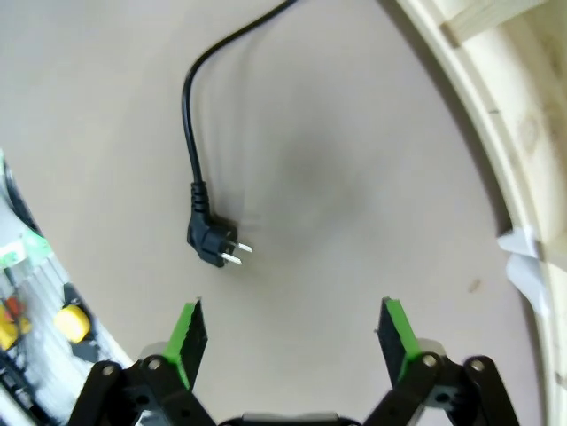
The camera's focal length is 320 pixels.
Prompt: Give me the range from the camera to the spot at (316, 381). Answer in centimetres. Just the number.
Response: 30.4

Prompt: Can you tell if the spot at (204, 327) is closer to the camera than the spot at (66, 143)? Return a boolean.
Response: True

Prompt: Which object has the greater depth, the spot at (216, 391) or the spot at (201, 116)?
Response: spot at (216, 391)

Prompt: Quick sanity check: the spot at (488, 280) more than 40 cm out from the camera? Return a boolean.
Response: False

Prompt: please estimate depth for the spot at (453, 323)
Answer in centimetres. Just the number.
Response: 28.7

Prompt: How far is the spot at (316, 381) located from the spot at (204, 327), in centimetres? Just the number.
Response: 21.8

Prompt: distance from the spot at (488, 280) to the spot at (216, 391), in centimetres? Just the number.
Response: 30.9

